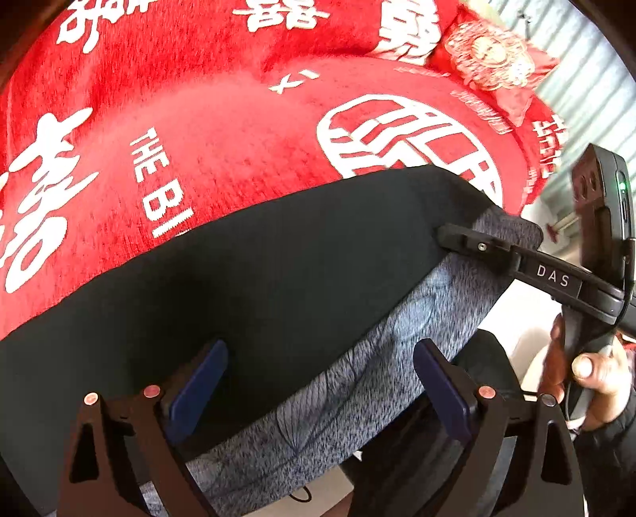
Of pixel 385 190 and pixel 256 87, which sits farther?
pixel 256 87

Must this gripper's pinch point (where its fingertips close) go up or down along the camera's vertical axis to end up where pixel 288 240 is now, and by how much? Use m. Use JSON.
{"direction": "up", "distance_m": 0.052}

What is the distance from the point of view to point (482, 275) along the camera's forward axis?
153mm

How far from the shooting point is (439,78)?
0.48 metres

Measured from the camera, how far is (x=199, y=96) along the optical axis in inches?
9.81

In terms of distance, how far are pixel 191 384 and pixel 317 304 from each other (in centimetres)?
7.5

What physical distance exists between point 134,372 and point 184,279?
0.185 ft

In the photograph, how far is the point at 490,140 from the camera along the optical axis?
1.053 ft

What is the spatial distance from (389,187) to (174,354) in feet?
0.58

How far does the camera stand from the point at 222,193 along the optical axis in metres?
0.16

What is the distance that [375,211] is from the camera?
161 mm

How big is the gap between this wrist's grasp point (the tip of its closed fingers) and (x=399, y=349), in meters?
0.05

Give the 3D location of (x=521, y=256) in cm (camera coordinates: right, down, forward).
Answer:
(13.6, -1.0, 12.5)

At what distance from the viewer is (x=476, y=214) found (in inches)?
7.08

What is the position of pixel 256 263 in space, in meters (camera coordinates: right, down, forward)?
(-0.034, -0.005, 0.128)

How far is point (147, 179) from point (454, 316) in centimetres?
25.9

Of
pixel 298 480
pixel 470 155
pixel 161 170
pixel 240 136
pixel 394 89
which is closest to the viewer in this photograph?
pixel 298 480

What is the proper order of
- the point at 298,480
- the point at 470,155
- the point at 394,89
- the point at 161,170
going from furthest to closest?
the point at 394,89 → the point at 470,155 → the point at 161,170 → the point at 298,480

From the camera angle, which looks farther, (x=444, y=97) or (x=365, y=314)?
(x=444, y=97)

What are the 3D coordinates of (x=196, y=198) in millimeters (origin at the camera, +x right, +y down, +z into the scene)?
(-90, -53, 157)

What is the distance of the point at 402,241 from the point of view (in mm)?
156

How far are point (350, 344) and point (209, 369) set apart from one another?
0.07 metres

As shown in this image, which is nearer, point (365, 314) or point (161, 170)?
point (365, 314)

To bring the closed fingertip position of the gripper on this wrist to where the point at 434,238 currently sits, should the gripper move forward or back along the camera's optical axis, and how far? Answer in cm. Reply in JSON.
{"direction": "forward", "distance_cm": 3.4}

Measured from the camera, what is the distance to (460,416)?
0.06 m

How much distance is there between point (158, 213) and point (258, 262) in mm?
93

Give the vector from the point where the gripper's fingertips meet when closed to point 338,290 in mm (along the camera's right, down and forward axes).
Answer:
(10, -25, 4)
